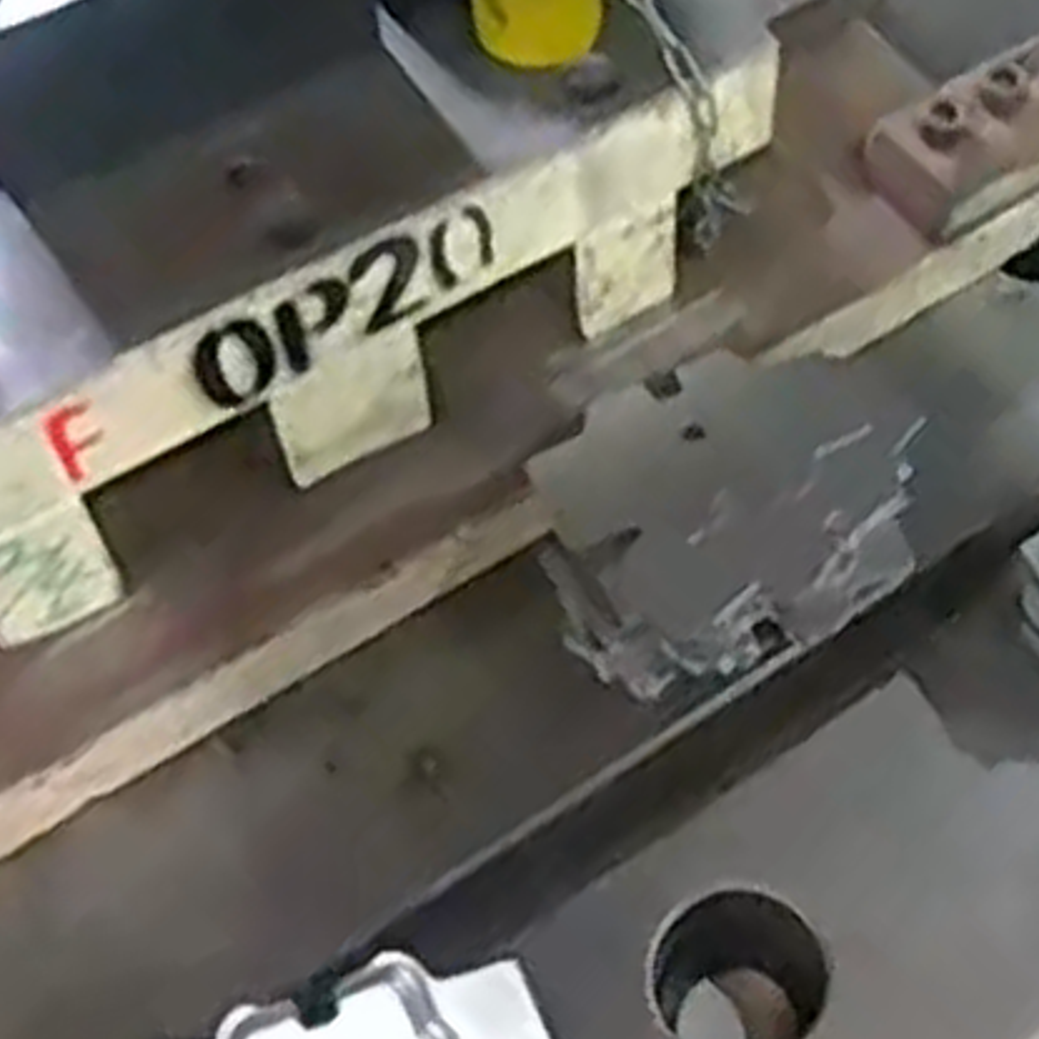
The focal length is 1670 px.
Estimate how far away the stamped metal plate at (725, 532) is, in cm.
53.2
